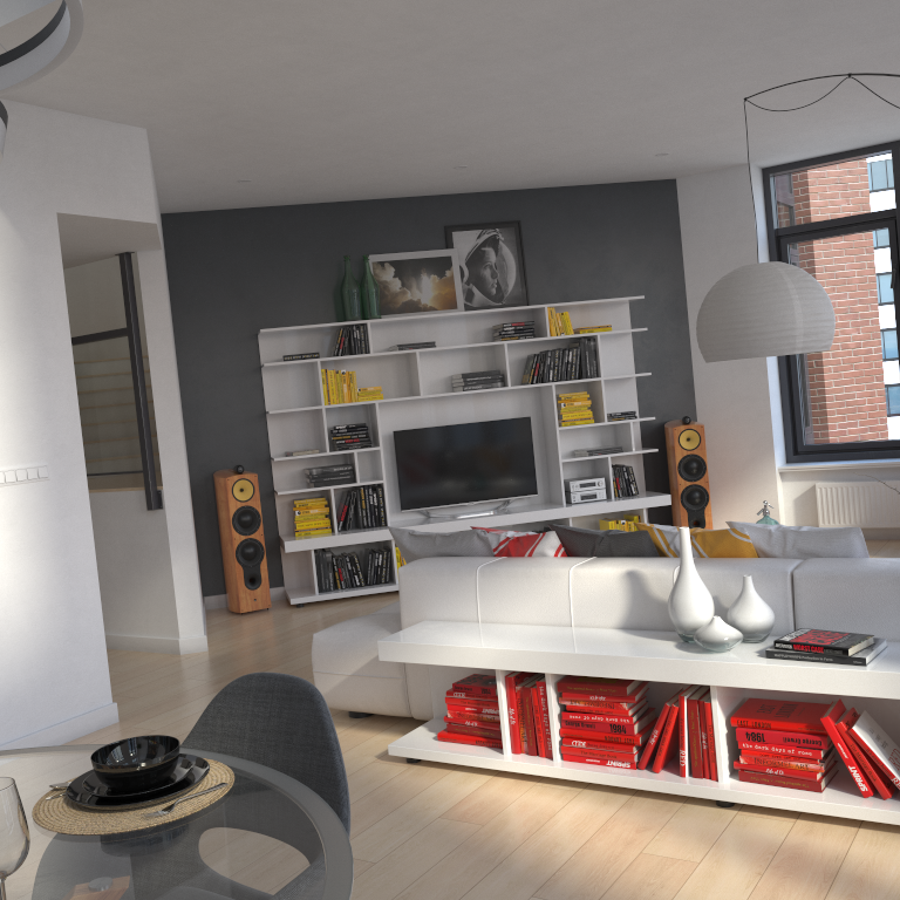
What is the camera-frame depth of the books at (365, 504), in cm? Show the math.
Edge pixels: (363, 486), (369, 527)
Real size across the line of sight ~ 32.1 cm
Size in pixels = sqrt((369 - 363)**2 + (527 - 486)**2) = 41 px
Focal length ~ 1040 px
Distance = focal length * real size / size in pixels = 1040 * 32.1 / 41 = 814.2 cm
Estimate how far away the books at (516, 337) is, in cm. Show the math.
Edge pixels: (493, 338), (533, 335)
Real size across the line of sight ~ 31.6 cm
Size in pixels = sqrt((533 - 493)**2 + (338 - 335)**2) = 40 px
Distance = focal length * real size / size in pixels = 1040 * 31.6 / 40 = 821.6 cm
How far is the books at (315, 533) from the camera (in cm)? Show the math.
Edge pixels: (295, 535), (331, 531)
Real size across the line of sight ~ 27.8 cm
Size in pixels = sqrt((331 - 295)**2 + (535 - 531)**2) = 36 px
Distance = focal length * real size / size in pixels = 1040 * 27.8 / 36 = 803.1 cm
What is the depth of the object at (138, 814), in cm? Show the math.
Edge pixels: (32, 819), (235, 778)
Real size across the line of sight ~ 37.6 cm
Size in pixels = sqrt((235 - 32)**2 + (819 - 778)**2) = 207 px
Distance = focal length * real size / size in pixels = 1040 * 37.6 / 207 = 188.9 cm
